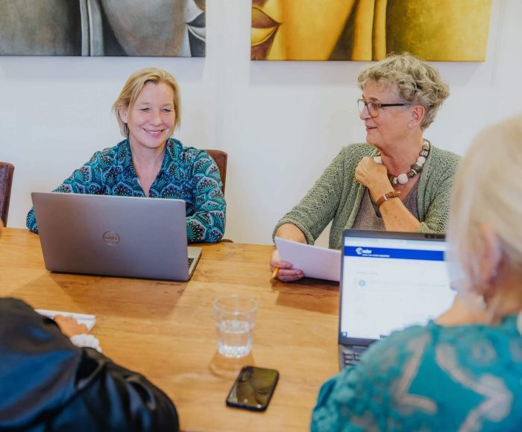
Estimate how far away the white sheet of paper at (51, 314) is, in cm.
106.0
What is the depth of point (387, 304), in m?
0.989
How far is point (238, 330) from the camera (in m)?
0.969
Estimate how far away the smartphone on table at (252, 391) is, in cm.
83.7
